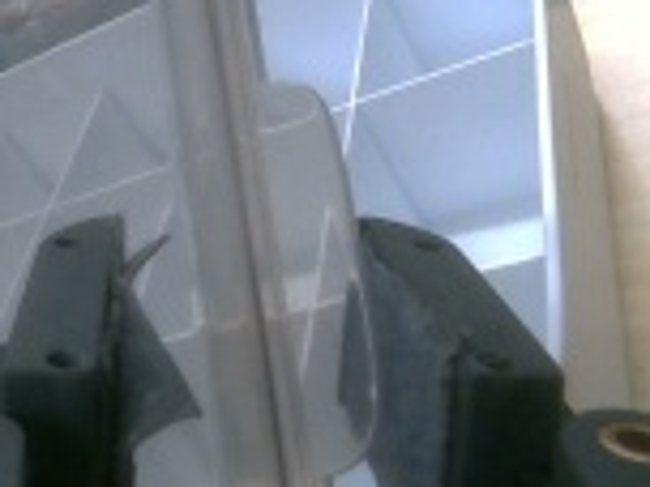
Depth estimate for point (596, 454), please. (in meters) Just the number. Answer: 0.074
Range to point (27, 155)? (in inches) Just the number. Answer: 7.1
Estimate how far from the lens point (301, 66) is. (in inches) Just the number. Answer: 14.5
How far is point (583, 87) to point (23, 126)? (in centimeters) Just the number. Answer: 17.2
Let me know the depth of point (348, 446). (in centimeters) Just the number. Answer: 9.4
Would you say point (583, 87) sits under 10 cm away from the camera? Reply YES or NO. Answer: NO.
